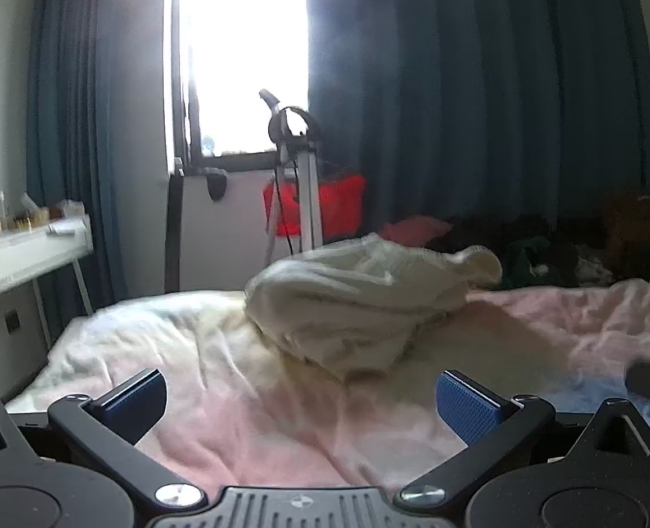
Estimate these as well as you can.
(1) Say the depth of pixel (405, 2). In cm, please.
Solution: Depth: 152.3 centimeters.
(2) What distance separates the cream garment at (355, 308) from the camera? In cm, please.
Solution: Somewhere near 56.8 centimeters.
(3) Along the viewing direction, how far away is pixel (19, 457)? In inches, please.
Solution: Around 2.3 inches.
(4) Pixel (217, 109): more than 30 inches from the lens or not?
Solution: yes
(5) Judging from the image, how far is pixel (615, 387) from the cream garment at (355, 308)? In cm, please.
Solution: My estimate is 37.9 centimeters.
